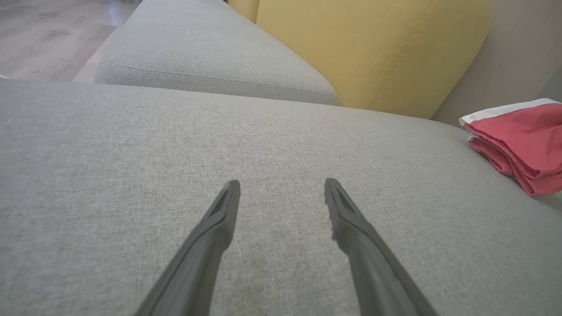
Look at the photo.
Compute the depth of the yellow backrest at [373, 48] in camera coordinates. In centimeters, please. 53.0
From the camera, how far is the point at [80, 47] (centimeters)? 114.6
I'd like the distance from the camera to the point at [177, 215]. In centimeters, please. 11.8
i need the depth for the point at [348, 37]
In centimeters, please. 60.1
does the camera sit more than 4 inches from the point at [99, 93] Yes
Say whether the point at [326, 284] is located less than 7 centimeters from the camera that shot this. No
